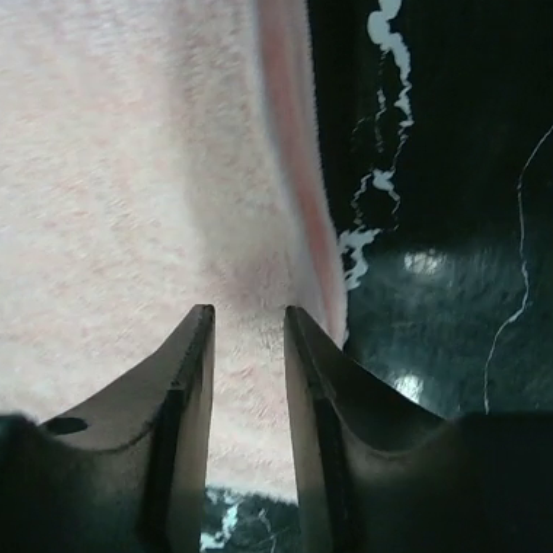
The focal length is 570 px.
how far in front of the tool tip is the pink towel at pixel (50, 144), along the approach Looks like 1.5 inches.
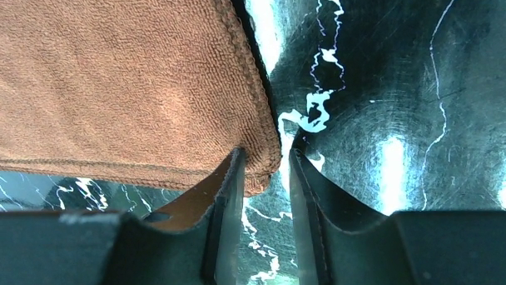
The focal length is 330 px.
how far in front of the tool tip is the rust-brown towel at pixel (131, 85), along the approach Looks like 0.9 inches.
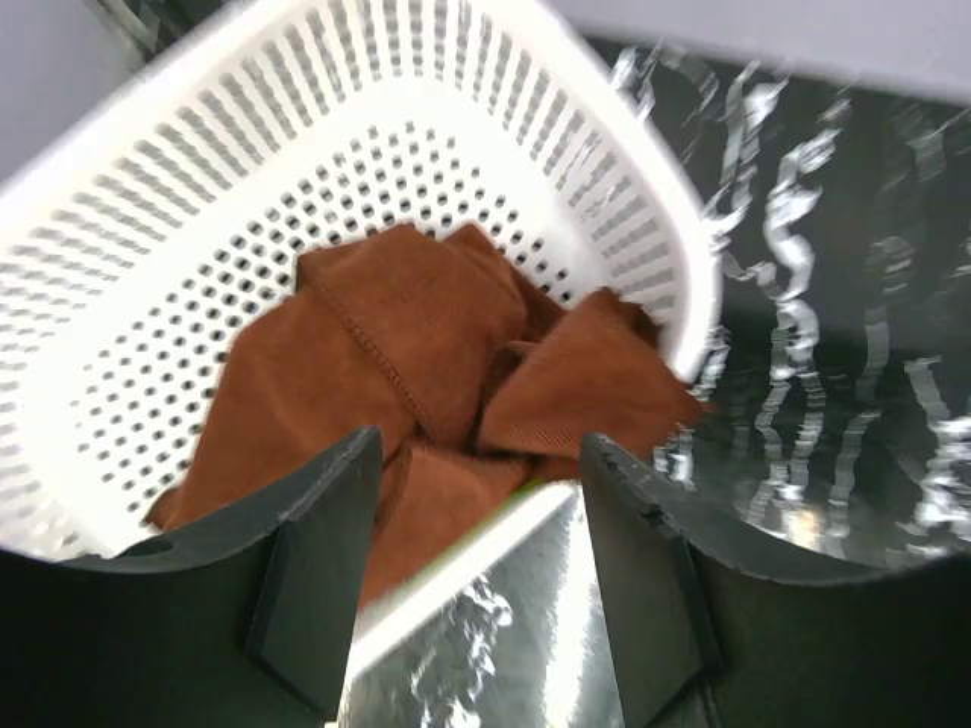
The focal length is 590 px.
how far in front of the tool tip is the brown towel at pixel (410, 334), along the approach Looks like 4.7 inches.
